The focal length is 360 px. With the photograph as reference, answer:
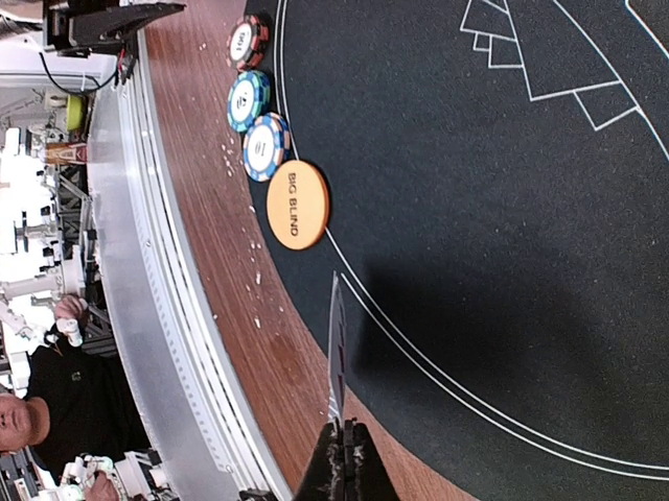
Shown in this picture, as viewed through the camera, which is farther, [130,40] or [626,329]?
[130,40]

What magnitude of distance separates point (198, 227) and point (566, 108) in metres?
0.282

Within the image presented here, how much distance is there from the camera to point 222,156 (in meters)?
0.255

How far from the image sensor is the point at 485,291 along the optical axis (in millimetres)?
127

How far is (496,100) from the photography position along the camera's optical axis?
0.377 feet

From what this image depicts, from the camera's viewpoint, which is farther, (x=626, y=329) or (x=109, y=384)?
(x=109, y=384)

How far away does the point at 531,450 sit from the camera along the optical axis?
0.375 ft

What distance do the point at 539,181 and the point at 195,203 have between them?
27.1cm

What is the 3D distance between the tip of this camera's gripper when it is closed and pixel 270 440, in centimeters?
20.0

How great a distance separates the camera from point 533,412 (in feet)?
0.376

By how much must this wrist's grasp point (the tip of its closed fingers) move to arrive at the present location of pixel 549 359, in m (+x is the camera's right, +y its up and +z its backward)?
(0.075, 0.014, -0.018)

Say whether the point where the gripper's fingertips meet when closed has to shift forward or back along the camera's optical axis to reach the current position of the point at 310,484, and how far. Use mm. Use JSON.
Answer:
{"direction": "back", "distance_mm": 31}

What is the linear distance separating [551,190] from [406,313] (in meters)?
0.081

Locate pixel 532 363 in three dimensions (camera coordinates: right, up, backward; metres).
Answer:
(0.072, -0.043, -0.115)

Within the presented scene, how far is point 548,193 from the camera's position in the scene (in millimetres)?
107

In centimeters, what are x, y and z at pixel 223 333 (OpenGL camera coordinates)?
(-9.8, -7.2, -28.3)

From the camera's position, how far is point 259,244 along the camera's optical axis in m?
0.230

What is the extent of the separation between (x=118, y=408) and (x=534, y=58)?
3.901 feet

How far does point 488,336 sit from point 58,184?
391.5 cm

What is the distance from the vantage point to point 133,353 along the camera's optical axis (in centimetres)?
55.2

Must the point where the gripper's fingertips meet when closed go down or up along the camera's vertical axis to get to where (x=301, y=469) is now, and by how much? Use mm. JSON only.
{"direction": "down", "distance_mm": 112}

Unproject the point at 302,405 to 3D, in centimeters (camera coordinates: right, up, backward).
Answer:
(-2.5, -10.4, -21.8)

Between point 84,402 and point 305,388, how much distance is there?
3.327ft

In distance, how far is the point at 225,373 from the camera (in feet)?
0.954

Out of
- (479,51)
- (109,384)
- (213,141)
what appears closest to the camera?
(479,51)

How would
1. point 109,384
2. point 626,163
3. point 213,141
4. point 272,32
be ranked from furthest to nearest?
point 109,384 → point 213,141 → point 272,32 → point 626,163
